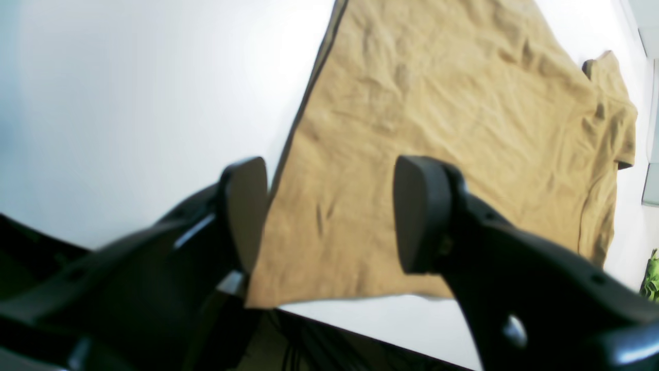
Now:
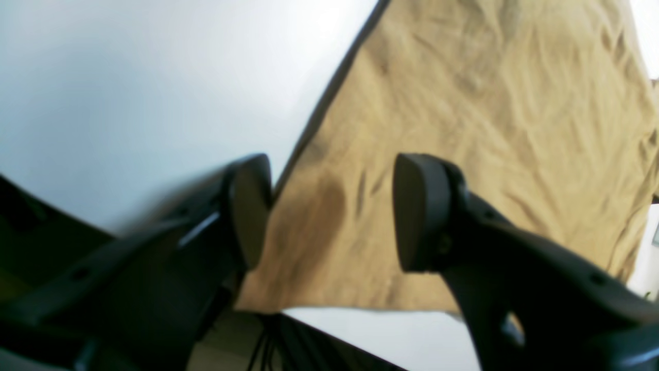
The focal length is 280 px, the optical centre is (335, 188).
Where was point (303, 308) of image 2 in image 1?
[294, 304]
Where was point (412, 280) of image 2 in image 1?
[375, 271]
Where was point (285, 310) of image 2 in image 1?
[280, 306]
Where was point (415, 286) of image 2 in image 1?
[377, 276]
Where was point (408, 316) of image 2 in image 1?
[380, 300]
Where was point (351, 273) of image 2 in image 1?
[325, 274]
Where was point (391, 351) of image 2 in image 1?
[374, 329]
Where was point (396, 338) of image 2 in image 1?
[375, 319]
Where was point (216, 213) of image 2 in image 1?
on the gripper
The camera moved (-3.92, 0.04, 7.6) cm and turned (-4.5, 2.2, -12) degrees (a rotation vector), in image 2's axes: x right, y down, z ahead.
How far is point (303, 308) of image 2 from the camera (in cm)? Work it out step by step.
In image 1: (294, 304)
Lens distortion: small
Corrected for the turn = (294, 304) rotated by (4.5, -2.2, 12) degrees = (264, 268)
Parallax in y = 268 - 308 = -40 px
Pixels from centre = 268 - 188 = 80 px
Depth = (focal length * move down - pixels from centre * move ahead) / parallax = (280 * 0.04 - 80 * 7.6) / (-40) = (11.2 - 608) / (-40) = -596.8 / (-40) = 14.9 cm
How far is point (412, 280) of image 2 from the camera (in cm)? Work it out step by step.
In image 1: (375, 271)
Lens distortion: small
Corrected for the turn = (375, 271) rotated by (4.5, -2.2, 12) degrees = (348, 253)
Parallax in x = 348 - 412 = -64 px
Pixels from centre = 348 - 335 = 13 px
Depth = (focal length * move right - pixels from centre * move ahead) / parallax = (280 * (-3.92) - 13 * 7.6) / (-64) = (-1097.6 - 98.8) / (-64) = -1196.4 / (-64) = 18.7 cm
